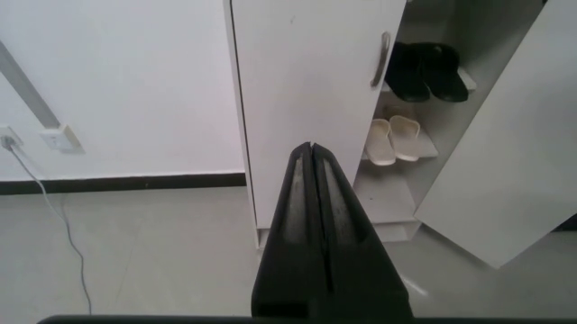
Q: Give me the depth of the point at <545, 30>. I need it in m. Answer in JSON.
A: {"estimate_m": 0.48}
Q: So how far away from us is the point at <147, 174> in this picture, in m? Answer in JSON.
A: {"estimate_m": 1.06}
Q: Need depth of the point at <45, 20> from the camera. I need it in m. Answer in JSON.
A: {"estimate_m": 0.67}
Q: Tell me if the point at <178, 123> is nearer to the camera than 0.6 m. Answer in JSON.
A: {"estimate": false}
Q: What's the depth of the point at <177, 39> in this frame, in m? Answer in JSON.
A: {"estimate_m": 0.72}
